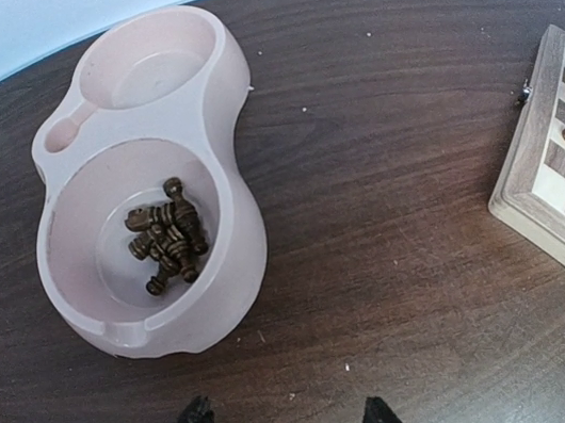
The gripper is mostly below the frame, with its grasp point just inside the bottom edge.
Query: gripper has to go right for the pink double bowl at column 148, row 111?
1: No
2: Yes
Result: 1: No
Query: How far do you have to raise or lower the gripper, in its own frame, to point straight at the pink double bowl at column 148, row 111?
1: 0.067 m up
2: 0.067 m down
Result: 1: 0.067 m up
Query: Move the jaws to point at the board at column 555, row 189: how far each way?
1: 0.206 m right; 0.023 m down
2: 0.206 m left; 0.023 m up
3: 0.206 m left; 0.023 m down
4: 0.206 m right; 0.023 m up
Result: 4: 0.206 m right; 0.023 m up
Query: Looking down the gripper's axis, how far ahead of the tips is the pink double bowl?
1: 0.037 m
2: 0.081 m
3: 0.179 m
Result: 3: 0.179 m
